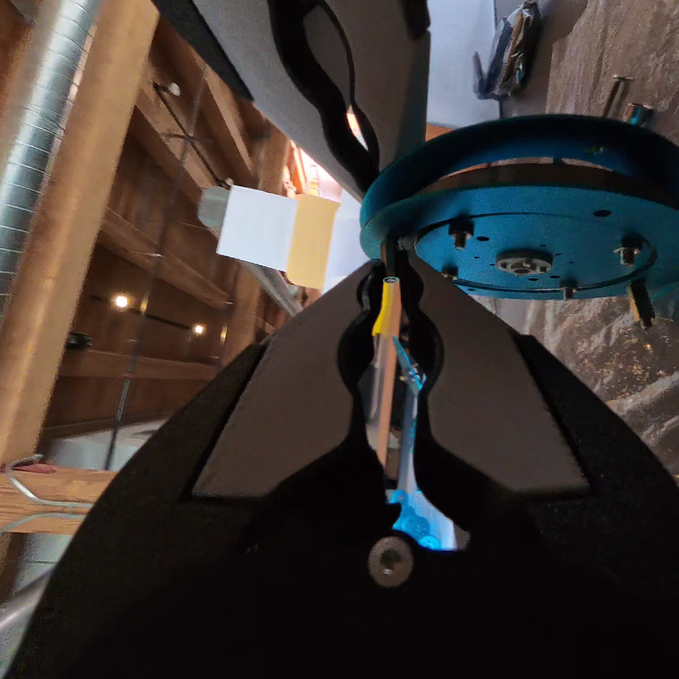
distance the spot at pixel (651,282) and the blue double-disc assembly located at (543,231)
I get 2.2 inches.
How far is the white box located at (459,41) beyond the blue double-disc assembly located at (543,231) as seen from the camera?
The white box located at (459,41) sits 11.6 inches further back.
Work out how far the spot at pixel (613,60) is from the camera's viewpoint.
Estimated at 7.1 inches.
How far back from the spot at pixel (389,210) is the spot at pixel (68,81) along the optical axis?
by 96.7 inches
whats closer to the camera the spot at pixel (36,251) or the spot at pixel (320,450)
The spot at pixel (320,450) is in front.
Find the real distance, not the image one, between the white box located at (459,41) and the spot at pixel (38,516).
It comes to 124.1 inches.
